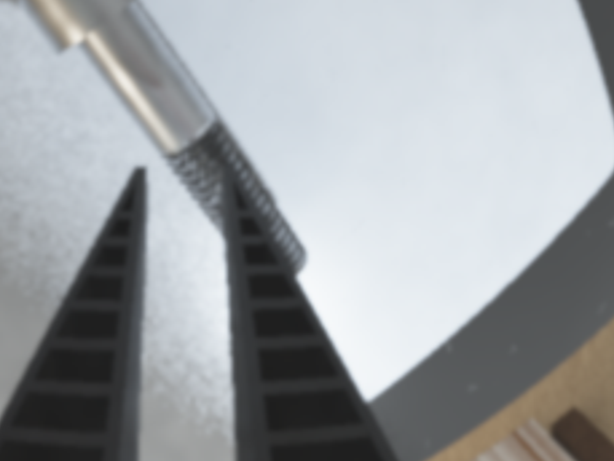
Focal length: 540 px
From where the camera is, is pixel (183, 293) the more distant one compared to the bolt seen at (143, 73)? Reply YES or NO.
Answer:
YES
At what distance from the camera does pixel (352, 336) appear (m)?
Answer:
roughly 0.220 m
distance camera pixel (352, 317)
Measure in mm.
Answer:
roughly 216 mm
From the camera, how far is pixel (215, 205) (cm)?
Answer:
roughly 14.9 cm
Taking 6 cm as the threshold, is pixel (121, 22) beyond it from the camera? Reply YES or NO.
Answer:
YES
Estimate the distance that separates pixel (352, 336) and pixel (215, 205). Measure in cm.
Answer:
roughly 9.8 cm
